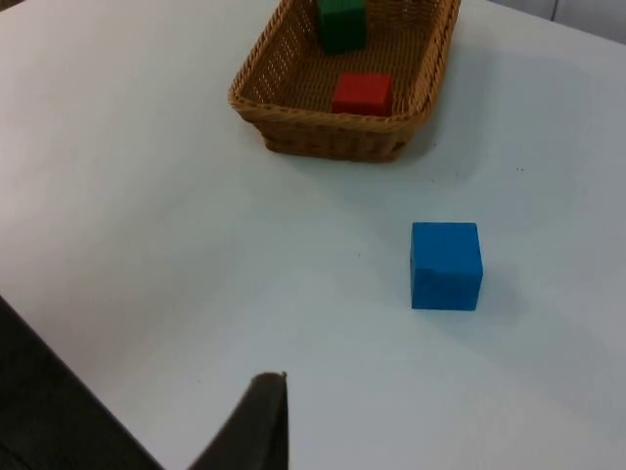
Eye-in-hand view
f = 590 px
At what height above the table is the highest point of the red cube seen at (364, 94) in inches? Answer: 2.6 inches
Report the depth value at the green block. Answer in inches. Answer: 26.3 inches
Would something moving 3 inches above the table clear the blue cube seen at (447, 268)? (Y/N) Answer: Y
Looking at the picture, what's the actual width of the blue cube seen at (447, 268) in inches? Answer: 2.0 inches
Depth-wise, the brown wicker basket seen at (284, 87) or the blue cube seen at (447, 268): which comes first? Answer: the blue cube
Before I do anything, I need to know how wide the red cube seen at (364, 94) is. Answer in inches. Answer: 2.1 inches
